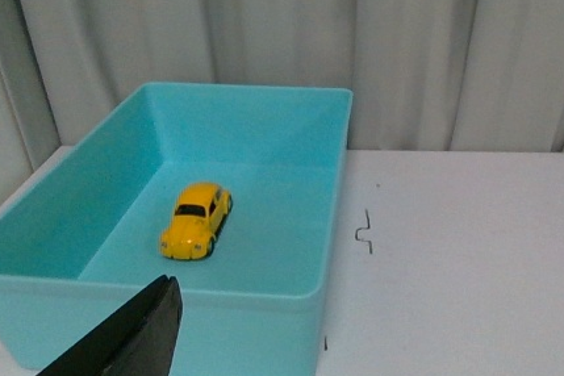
Is the yellow beetle toy located at column 196, row 220 rightward of where the gripper currently is? (yes/no)
no
In which lateral direction, left or right, does the turquoise bin located at column 296, row 309 sit relative to the gripper? Answer in a sentence.
With the gripper as reference, the turquoise bin located at column 296, row 309 sits to the left.
Quick one: in the hand's frame, is the turquoise bin located at column 296, row 309 up or down from the tool line, and how far? Answer in a sentence.
In the end effector frame, the vertical misalignment between the approach axis and the turquoise bin located at column 296, row 309 is 16.0 cm down.
